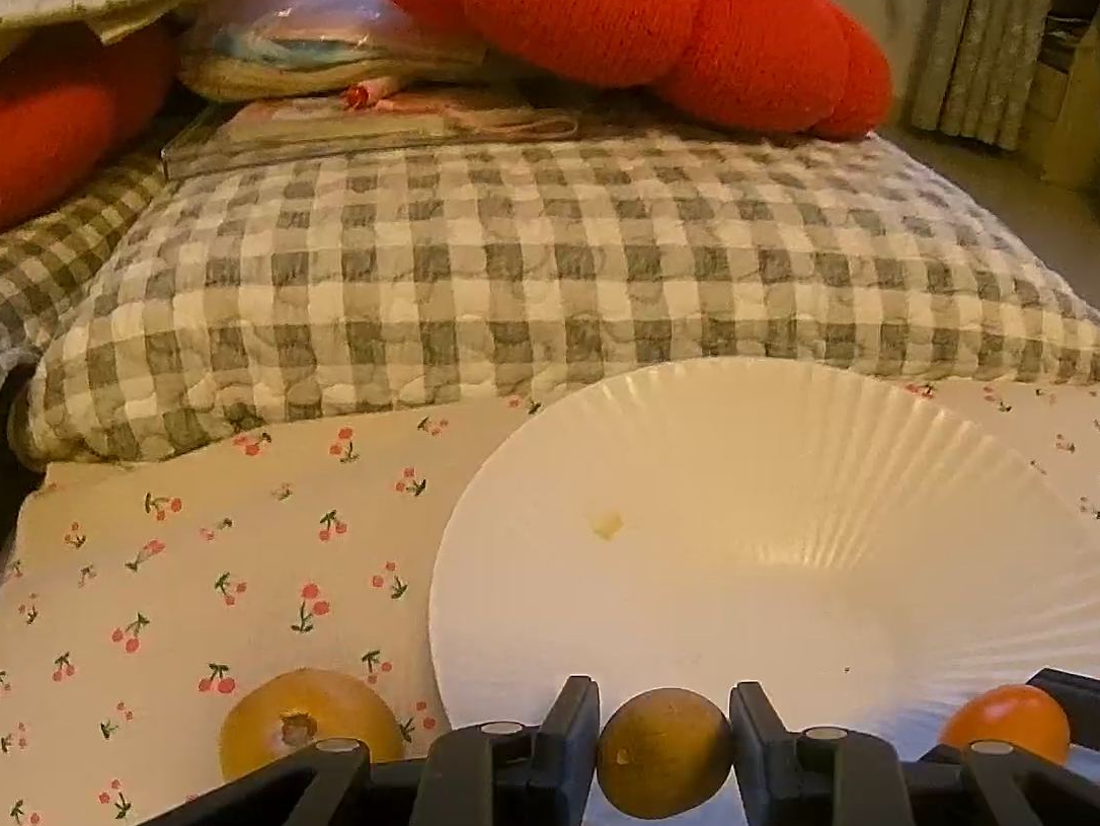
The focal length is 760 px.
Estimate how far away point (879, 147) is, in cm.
47.1
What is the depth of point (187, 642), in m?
0.219
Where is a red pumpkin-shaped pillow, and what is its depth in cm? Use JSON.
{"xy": [623, 4], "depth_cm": 32.4}
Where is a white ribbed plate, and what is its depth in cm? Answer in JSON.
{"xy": [786, 480], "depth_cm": 26.9}
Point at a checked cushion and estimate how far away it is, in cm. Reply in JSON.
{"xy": [532, 268], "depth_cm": 30.5}
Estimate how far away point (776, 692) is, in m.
0.225
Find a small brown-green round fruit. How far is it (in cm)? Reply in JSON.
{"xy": [666, 751], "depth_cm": 12.6}
